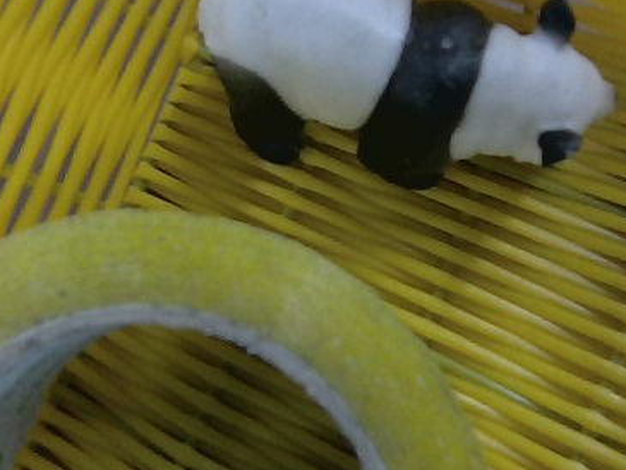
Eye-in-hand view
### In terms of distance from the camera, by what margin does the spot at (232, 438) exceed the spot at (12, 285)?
approximately 53 millimetres

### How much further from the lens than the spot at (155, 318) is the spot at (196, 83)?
approximately 63 millimetres

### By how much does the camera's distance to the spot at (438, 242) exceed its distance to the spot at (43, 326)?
approximately 49 millimetres

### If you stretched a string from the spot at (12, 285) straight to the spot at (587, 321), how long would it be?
approximately 113 millimetres

